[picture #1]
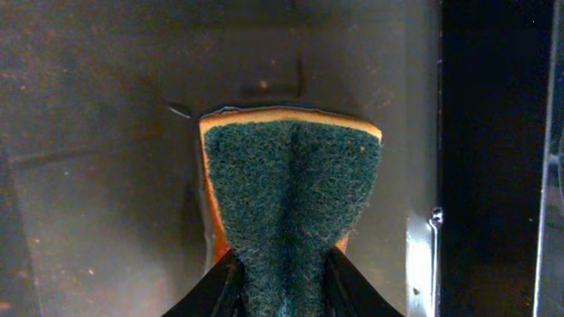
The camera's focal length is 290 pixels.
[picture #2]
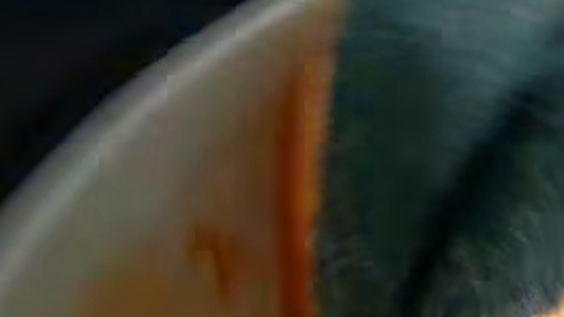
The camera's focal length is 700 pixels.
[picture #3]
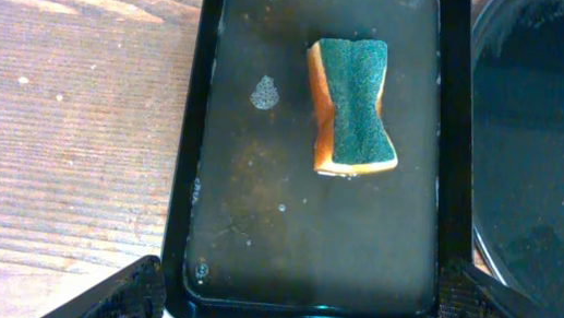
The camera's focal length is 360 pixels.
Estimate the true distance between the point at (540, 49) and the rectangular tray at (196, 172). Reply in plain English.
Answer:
Taking depth into account, the point at (540, 49) and the rectangular tray at (196, 172) are 29.4 centimeters apart.
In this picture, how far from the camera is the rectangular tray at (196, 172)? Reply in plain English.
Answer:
In this image, the depth of the rectangular tray at (196, 172) is roughly 24.4 centimeters.
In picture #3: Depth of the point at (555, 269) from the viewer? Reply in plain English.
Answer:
The estimated depth of the point at (555, 269) from the camera is 25.0 centimeters.
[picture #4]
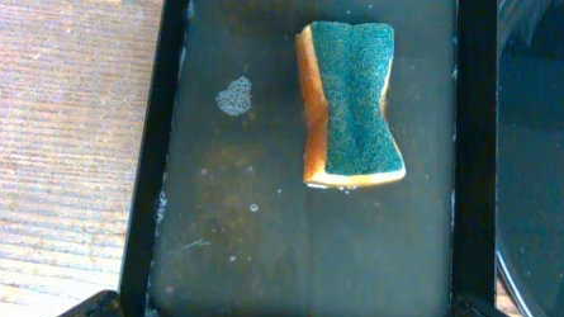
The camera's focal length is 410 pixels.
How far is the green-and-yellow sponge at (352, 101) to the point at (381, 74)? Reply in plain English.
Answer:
Straight-line distance, the green-and-yellow sponge at (352, 101) to the point at (381, 74): 2.4 centimeters.
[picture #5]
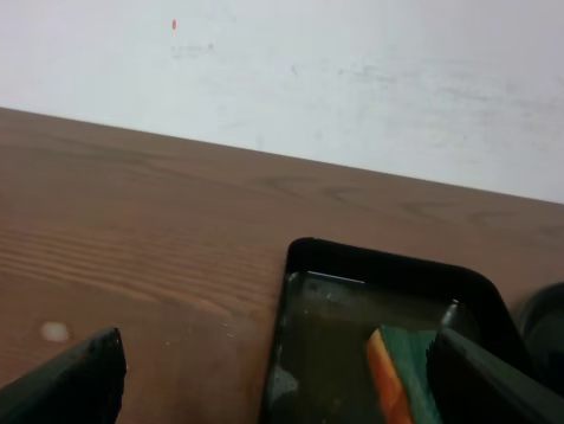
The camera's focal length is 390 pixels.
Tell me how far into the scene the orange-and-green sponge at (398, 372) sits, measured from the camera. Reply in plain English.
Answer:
By my estimate, the orange-and-green sponge at (398, 372) is 25.9 centimeters from the camera.
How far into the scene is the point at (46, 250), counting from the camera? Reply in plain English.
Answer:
The point at (46, 250) lies at roughly 34.5 centimeters from the camera.
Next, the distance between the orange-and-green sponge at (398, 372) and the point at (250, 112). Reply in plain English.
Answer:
The segment joining the orange-and-green sponge at (398, 372) and the point at (250, 112) has a length of 42.6 centimeters.
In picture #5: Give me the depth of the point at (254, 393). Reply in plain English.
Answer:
Seen from the camera, the point at (254, 393) lies at a depth of 25.9 centimeters.
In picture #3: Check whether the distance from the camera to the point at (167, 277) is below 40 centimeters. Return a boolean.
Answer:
true
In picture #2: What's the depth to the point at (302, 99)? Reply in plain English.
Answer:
The z-distance from the camera to the point at (302, 99) is 9.9 centimeters.
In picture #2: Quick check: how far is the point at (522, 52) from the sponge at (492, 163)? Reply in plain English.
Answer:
The distance separating the point at (522, 52) and the sponge at (492, 163) is roughly 1.8 centimeters.
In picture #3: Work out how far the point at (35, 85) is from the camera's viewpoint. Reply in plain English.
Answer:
The depth at the point at (35, 85) is 25.0 centimeters.
